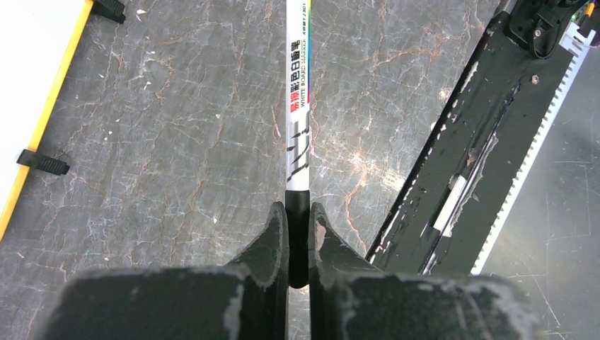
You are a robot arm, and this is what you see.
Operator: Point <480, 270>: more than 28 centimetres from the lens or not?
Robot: yes
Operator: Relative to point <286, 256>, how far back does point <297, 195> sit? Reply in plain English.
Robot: Close to 4.4 centimetres.
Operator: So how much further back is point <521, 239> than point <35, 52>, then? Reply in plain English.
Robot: About 11.0 centimetres further away.
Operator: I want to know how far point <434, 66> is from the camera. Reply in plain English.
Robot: I'd estimate 35.8 centimetres.
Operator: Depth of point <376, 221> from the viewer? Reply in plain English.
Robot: Approximately 34.0 centimetres.
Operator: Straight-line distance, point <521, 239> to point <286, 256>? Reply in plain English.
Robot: approx 39.3 centimetres
